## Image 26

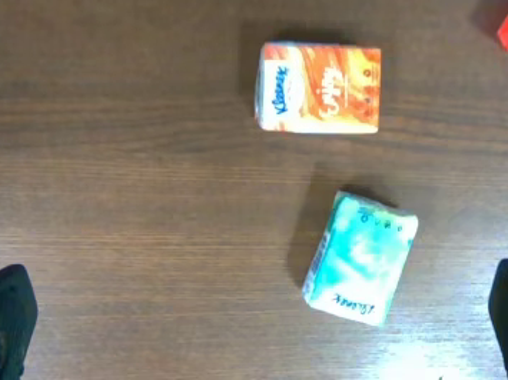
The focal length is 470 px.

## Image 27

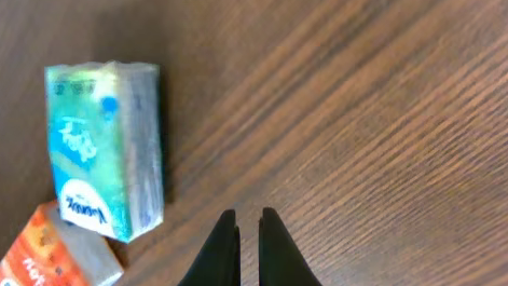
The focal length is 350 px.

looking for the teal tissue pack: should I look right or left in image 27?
Left
